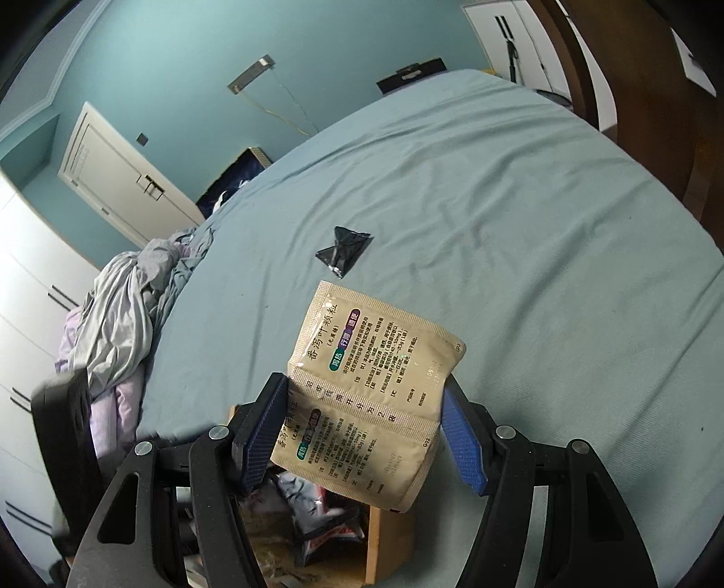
Out of the spot at pixel 458,511 and the spot at pixel 346,155, closest to the camera is the spot at pixel 458,511.
Relative to the camera, the spot at pixel 318,385 sits at a depth of 114 mm.
By my estimate, the spot at pixel 227,410 is 359 mm from the camera.
The z-distance from the camera to the spot at pixel 545,402 is 176 mm.
The actual distance between the spot at pixel 545,402 and the spot at pixel 458,511 is close to 110 mm.
The vector from the spot at pixel 261,424 to the spot at pixel 318,385 has a length of 36 mm.
The range offset of the spot at pixel 302,389 beyond the spot at pixel 261,424 is 33 mm.
From the spot at pixel 302,389 to the spot at pixel 346,155 it is 613 mm.
